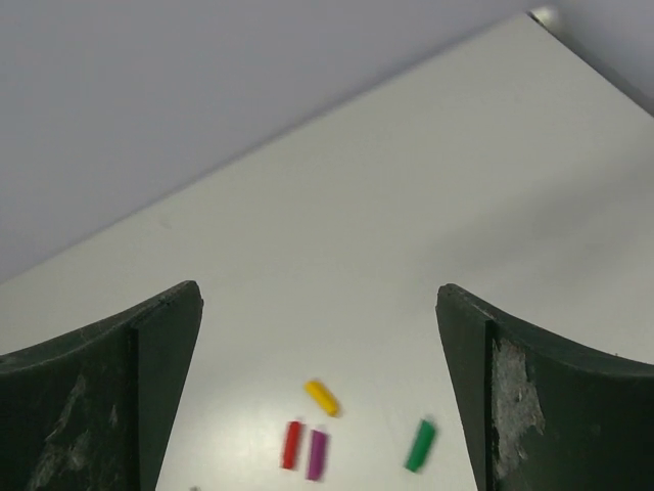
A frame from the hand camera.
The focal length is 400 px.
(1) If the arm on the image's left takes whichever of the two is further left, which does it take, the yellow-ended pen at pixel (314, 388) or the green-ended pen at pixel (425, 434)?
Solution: The yellow-ended pen.
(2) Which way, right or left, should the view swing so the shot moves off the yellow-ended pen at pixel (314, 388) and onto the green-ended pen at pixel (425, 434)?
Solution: Right.
